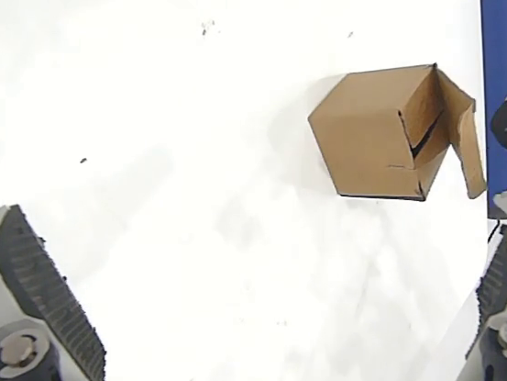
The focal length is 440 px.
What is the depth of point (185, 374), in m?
0.272
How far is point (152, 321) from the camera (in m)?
0.250
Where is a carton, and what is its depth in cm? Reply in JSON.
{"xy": [372, 137], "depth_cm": 33.4}
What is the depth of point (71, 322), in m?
0.087
